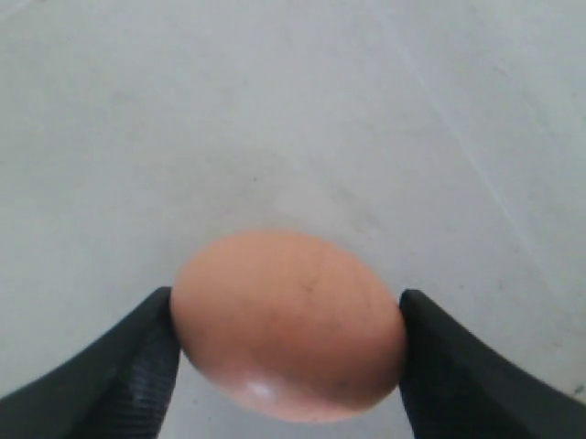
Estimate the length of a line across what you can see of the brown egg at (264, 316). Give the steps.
True size ~ 5.5 cm
Edge pixels: (174, 286), (402, 362)
Apparent size = sqrt((402 - 174)**2 + (362 - 286)**2) = 240 px
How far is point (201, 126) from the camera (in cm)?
14.4
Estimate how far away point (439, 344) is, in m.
0.090
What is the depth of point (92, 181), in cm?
14.1
